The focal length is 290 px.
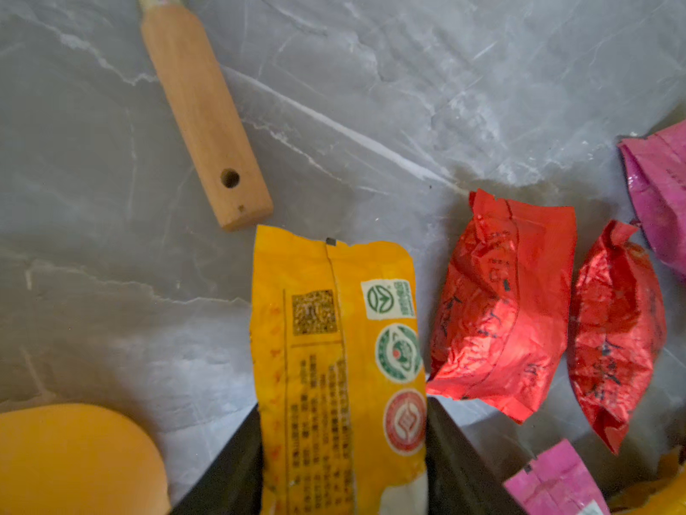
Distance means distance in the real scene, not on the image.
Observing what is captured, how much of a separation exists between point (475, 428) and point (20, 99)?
258 millimetres

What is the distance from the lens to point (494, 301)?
12.1 cm

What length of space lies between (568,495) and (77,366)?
23.0 cm

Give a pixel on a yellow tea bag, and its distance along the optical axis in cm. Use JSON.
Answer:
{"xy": [330, 356], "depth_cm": 7.6}

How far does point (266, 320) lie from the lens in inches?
3.10

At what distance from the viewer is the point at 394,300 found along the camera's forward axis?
0.278 ft

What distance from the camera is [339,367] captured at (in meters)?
0.07

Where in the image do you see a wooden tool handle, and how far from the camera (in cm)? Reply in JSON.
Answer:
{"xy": [203, 112], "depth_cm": 10.8}

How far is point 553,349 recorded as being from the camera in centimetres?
12.6

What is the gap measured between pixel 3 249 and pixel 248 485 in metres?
0.14

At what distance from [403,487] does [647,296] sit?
133 millimetres

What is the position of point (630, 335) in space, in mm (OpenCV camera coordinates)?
(123, 31, 124)

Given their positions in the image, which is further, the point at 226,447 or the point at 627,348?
the point at 627,348

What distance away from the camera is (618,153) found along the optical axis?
16.2 cm

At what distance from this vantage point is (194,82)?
0.11 m

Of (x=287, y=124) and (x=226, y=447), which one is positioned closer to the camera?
(x=226, y=447)

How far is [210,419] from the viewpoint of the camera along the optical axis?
0.450 ft

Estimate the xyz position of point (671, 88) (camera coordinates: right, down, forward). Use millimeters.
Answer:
(191, -92, 165)
